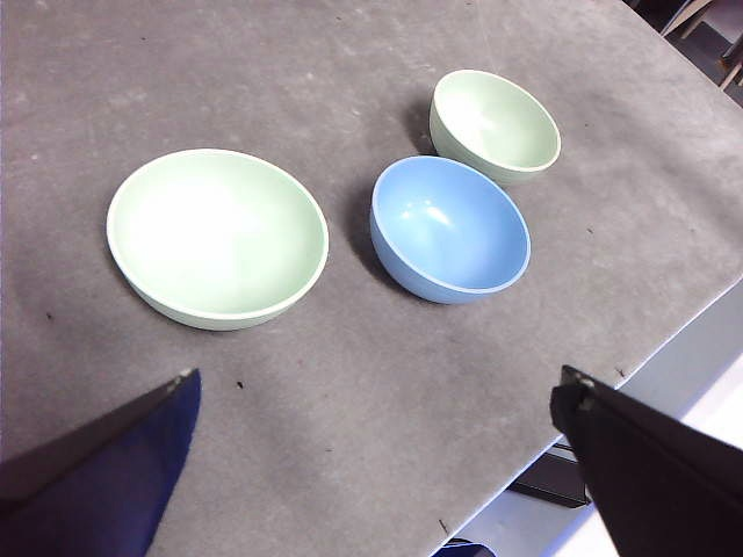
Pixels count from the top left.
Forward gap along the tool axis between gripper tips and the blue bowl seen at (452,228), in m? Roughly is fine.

Approx. 0.35 meters

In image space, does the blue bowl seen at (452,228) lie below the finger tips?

No

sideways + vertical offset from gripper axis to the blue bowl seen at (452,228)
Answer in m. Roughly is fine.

Right: 0.07 meters, down: 0.05 meters

